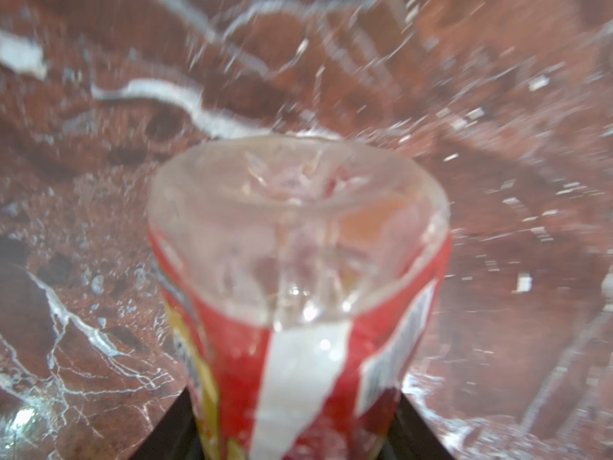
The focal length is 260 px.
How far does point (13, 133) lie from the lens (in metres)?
0.105

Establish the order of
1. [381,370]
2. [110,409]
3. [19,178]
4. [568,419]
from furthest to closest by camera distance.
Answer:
[568,419] → [110,409] → [19,178] → [381,370]

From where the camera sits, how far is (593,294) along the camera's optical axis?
19.3 centimetres

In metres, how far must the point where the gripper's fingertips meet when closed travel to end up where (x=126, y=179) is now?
0.110

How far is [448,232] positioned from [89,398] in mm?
217

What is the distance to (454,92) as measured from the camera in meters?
0.145

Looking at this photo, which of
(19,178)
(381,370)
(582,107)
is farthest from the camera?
(582,107)

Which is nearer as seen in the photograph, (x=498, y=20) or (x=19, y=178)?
(x=19, y=178)

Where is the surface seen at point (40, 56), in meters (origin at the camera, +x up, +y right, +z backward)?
(0.069, -0.113, -0.102)

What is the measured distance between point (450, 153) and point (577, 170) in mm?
90

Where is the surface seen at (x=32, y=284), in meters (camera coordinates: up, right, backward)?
(-0.024, -0.131, -0.116)

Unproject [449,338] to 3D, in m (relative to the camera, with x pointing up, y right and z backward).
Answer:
(-0.066, 0.092, -0.174)

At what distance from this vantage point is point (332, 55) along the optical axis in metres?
0.128

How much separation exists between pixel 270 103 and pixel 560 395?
0.282m

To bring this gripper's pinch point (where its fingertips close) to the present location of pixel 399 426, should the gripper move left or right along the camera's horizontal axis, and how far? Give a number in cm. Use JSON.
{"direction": "right", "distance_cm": 2.9}

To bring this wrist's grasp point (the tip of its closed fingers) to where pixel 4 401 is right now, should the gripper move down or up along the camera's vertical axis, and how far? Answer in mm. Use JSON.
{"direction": "down", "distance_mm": 31}

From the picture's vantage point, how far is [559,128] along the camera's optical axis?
0.163 m

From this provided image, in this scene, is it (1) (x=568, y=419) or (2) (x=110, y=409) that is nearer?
(2) (x=110, y=409)

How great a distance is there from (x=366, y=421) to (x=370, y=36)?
15.0 cm

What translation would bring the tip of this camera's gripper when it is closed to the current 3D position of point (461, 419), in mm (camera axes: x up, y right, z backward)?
(-74, 114, -94)

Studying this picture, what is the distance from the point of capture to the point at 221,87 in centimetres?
12.0

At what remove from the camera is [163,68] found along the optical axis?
11.3cm

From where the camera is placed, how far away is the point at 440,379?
0.178 m

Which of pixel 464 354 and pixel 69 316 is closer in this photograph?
pixel 69 316

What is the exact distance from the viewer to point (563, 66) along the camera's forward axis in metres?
0.157

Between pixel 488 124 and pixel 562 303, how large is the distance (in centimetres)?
13.2

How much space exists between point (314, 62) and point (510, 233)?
152 mm
